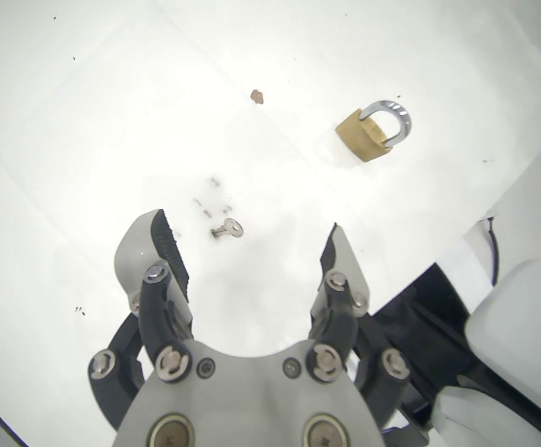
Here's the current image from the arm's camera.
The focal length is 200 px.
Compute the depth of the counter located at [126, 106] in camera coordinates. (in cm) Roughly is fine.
17
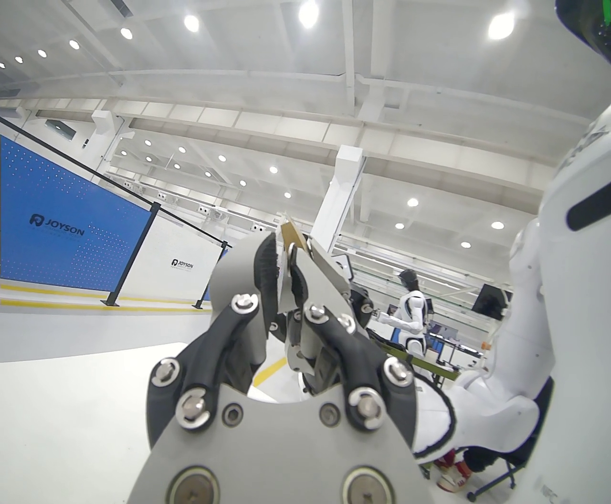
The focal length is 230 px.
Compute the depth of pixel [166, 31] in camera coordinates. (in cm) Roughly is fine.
608
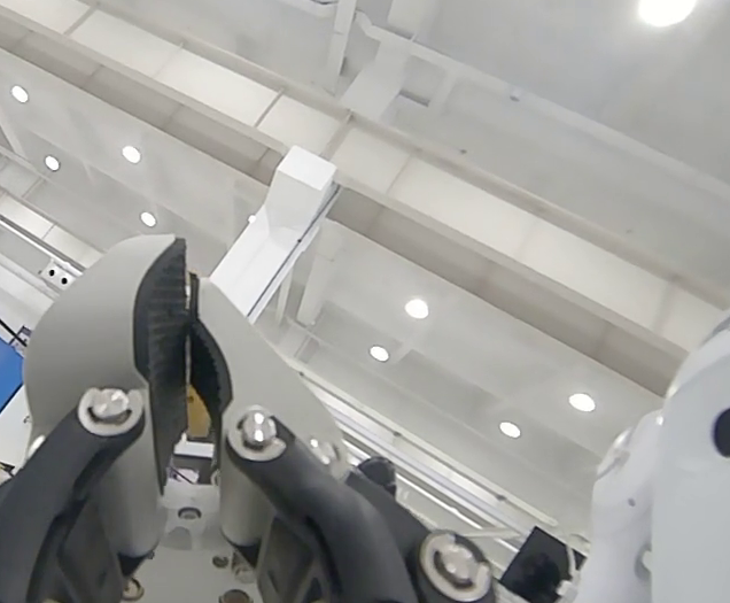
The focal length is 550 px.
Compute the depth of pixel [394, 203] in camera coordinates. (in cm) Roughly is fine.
744
